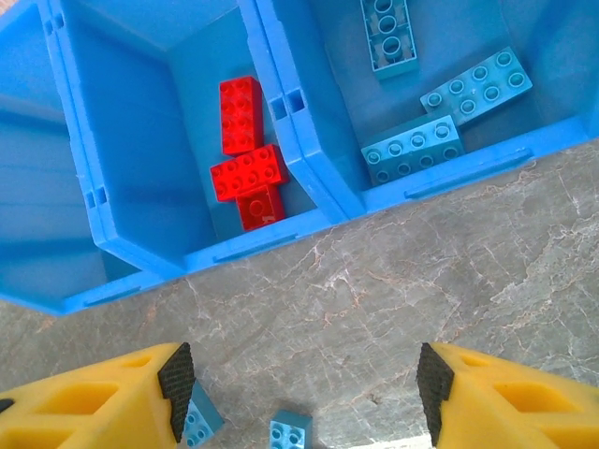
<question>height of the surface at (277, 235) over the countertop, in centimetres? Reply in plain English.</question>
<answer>Relative to the countertop, the height of the surface at (277, 235) is 5.5 centimeters.</answer>
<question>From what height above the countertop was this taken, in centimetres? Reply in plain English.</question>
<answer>The camera is 29.6 centimeters above the countertop.</answer>
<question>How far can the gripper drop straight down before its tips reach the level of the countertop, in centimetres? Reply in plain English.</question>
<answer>The tool tip's height over the countertop is 20.9 centimeters.</answer>
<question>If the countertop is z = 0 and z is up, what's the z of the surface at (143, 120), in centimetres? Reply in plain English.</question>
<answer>Measured up from the countertop, the surface at (143, 120) is at 5.8 centimeters.</answer>
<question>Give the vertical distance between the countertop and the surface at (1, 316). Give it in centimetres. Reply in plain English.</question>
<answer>Relative to the countertop, the height of the surface at (1, 316) is 0.0 centimeters.</answer>
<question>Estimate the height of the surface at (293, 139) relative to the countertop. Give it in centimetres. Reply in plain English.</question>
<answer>The surface at (293, 139) is 11.3 centimeters above the countertop.</answer>
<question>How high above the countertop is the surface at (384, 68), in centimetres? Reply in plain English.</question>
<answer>The surface at (384, 68) is 1.9 centimeters above the countertop.</answer>
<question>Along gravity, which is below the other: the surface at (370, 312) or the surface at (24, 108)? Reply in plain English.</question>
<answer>The one that's lower is the surface at (370, 312).</answer>
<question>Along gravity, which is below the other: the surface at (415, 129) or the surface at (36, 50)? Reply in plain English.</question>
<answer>Of the surface at (415, 129) and the surface at (36, 50), the surface at (415, 129) is lower.</answer>
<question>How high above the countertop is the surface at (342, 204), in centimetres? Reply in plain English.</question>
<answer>Relative to the countertop, the height of the surface at (342, 204) is 7.1 centimeters.</answer>
